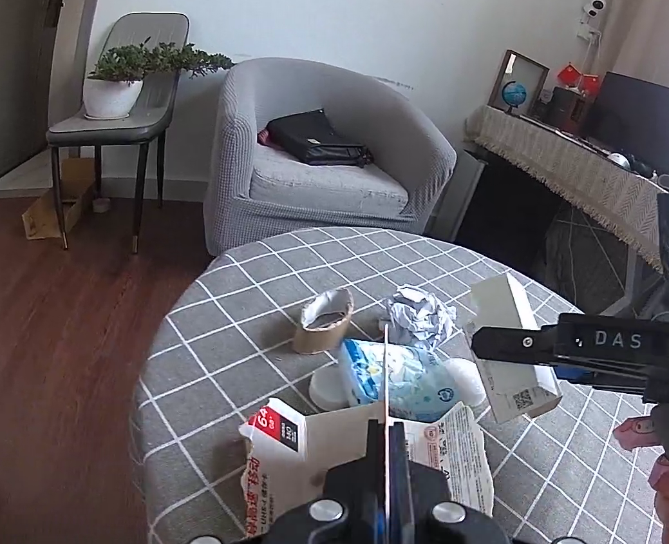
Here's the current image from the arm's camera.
depth to the torn white package at column 292, row 454 (inches): 5.2
less depth (the box at column 532, row 382 vs the crumpled paper ball at column 421, row 315): box
pixel column 243, row 513 z distance from camera (inches): 6.3
straight-line distance the torn white package at column 292, row 454 to the grey armchair at column 328, row 189 (inches): 40.0
range to the round table at column 234, row 318 (inches): 11.1
estimated 3D distance, the round table at column 234, row 318 to the crumpled paper ball at column 421, row 315 (inches): 5.3
range the box at column 532, row 382 to the potted plant at column 124, row 80 (inches): 53.1
